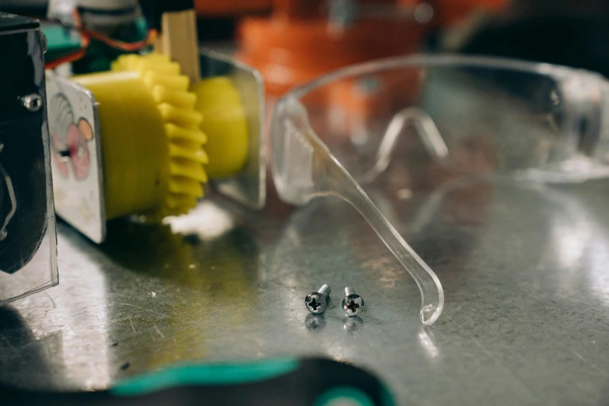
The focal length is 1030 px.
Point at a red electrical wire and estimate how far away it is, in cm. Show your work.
Pixel: (99, 38)
Opposite edges: (45, 63), (155, 36)
Size in pixels = √((155 - 45)² + (63 - 36)²) = 113 px
Actual size ≈ 4.5 cm
Distance from the camera = focal length · actual size / size in pixels = 1030 · 4.5 / 113 = 41.0 cm
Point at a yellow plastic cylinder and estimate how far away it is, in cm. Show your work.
Pixel: (130, 141)
Opposite edges: (117, 71), (141, 211)
Size in pixels = √((141 - 117)² + (211 - 71)²) = 142 px
Actual size ≈ 5.2 cm
Distance from the camera = focal length · actual size / size in pixels = 1030 · 5.2 / 142 = 37.7 cm
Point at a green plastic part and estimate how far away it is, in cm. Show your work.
Pixel: (206, 376)
Opposite edges: (111, 390), (298, 365)
Size in pixels = √((298 - 111)² + (390 - 365)²) = 189 px
Actual size ≈ 5.8 cm
Distance from the camera = focal length · actual size / size in pixels = 1030 · 5.8 / 189 = 31.6 cm
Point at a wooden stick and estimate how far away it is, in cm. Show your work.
Pixel: (180, 41)
Opposite edges: (172, 12), (193, 83)
Size in pixels = √((193 - 172)² + (83 - 12)²) = 74 px
Actual size ≈ 2.9 cm
Distance from the camera = focal length · actual size / size in pixels = 1030 · 2.9 / 74 = 40.4 cm
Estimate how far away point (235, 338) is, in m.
0.331
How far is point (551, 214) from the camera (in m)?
0.436
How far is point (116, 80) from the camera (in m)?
0.379
